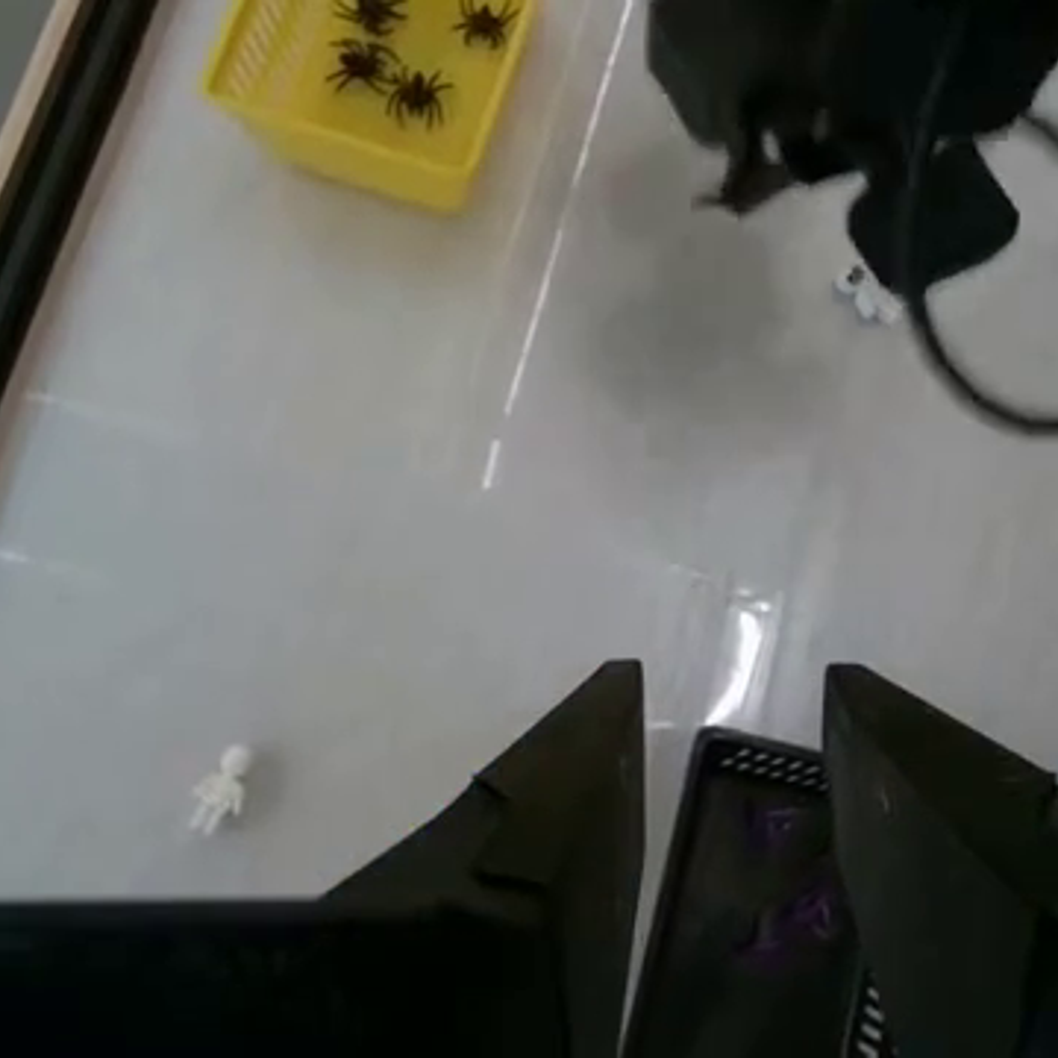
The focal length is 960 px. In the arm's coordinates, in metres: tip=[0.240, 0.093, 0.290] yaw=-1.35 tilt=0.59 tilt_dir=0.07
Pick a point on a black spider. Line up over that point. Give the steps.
Black spider: pixel (418, 89)
Spot straight below the gripper: (609, 750)
Gap right in the picture ~ -0.093 m
Gap up in the picture ~ 0.295 m
Picture right, in the arm's axes = (cos(yaw), sin(yaw)) = (cos(-1.35), sin(-1.35)) = (0.219, -0.976)
Picture up, in the arm's axes = (-sin(yaw), cos(yaw)) = (0.976, 0.219)
Move = gap right * picture right + gap up * picture up = -0.093 * (0.219, -0.976) + 0.295 * (0.976, 0.219) = (0.268, 0.155) m
New position = tip + move = (0.240, 0.093) + (0.268, 0.155) = (0.508, 0.248) m
Length of the move = sqrt(0.268**2 + 0.155**2) = 0.310 m
Lined up before the move (within 0.02 m)? 0.310 >= 0.02, so no
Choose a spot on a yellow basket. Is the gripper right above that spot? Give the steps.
Yellow basket: pixel (424, 177)
Spot straight below the gripper: (609, 750)
Gap right in the picture ~ -0.081 m
Gap up in the picture ~ 0.226 m
Picture right, in the arm's axes = (cos(yaw), sin(yaw)) = (cos(-1.35), sin(-1.35)) = (0.219, -0.976)
Picture up, in the arm's axes = (-sin(yaw), cos(yaw)) = (0.976, 0.219)
Move = gap right * picture right + gap up * picture up = -0.081 * (0.219, -0.976) + 0.226 * (0.976, 0.219) = (0.203, 0.129) m
New position = tip + move = (0.240, 0.093) + (0.203, 0.129) = (0.443, 0.222) m
Length of the move = sqrt(0.203**2 + 0.129**2) = 0.241 m
Lined up (within 0.02 m)? 0.241 >= 0.02, so no
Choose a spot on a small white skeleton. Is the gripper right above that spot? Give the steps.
Small white skeleton: pixel (221, 792)
Spot straight below the gripper: (609, 750)
Gap right in the picture ~ -0.150 m
Gap up in the picture ~ -0.016 m
Picture right, in the arm's axes = (cos(yaw), sin(yaw)) = (cos(-1.35), sin(-1.35)) = (0.219, -0.976)
Picture up, in the arm's axes = (-sin(yaw), cos(yaw)) = (0.976, 0.219)
Move = gap right * picture right + gap up * picture up = -0.150 * (0.219, -0.976) + (-0.016) * (0.976, 0.219) = (-0.048, 0.143) m
New position = tip + move = (0.240, 0.093) + (-0.048, 0.143) = (0.192, 0.236) m
Length of the move = sqrt((-0.048)**2 + 0.143**2) = 0.151 m
Lined up (within 0.02 m)? 0.151 >= 0.02, so no
